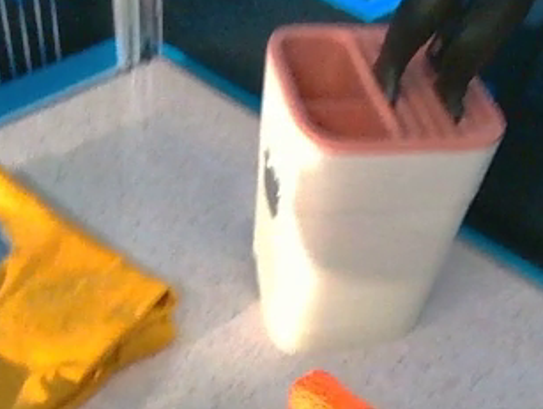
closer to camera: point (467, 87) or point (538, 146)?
Point (467, 87).
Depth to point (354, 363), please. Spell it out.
Fifty-two centimetres.
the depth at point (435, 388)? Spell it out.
Fifty-one centimetres.
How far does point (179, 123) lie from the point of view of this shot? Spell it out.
Seventy-two centimetres.
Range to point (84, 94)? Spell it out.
Seventy-three centimetres.
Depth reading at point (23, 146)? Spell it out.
Sixty-seven centimetres.
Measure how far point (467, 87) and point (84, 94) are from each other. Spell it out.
Forty-four centimetres.
